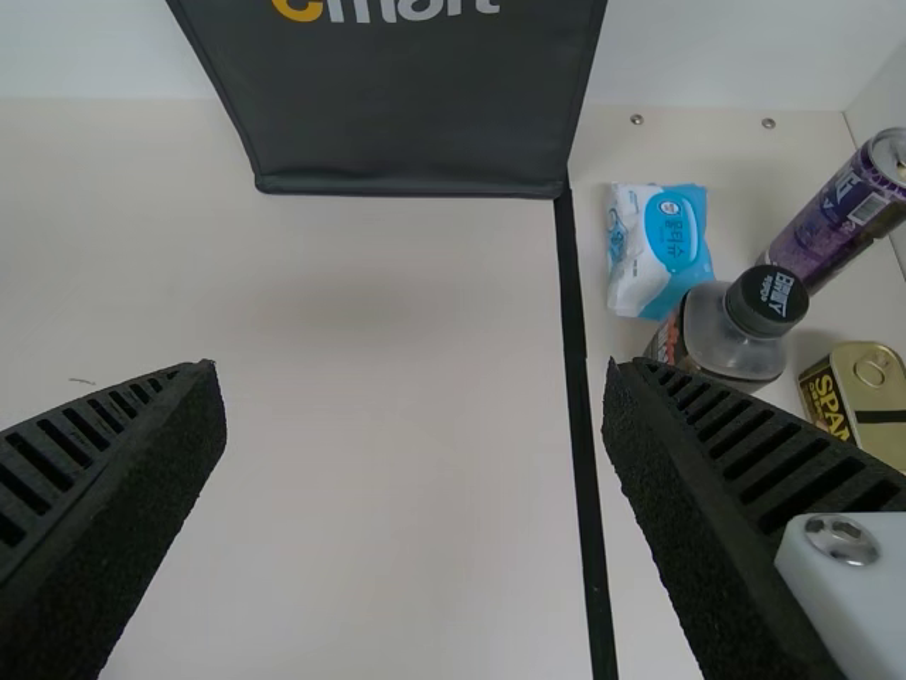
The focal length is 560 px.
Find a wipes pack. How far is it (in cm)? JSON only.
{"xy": [658, 247], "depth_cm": 45.9}
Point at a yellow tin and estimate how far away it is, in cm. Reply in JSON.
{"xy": [859, 397], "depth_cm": 41.8}
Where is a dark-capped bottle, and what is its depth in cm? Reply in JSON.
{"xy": [731, 333], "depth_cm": 33.3}
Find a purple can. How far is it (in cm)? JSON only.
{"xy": [838, 214], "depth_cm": 41.1}
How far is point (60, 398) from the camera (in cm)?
45.5
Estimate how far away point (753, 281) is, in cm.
31.5
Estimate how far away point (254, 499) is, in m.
0.42
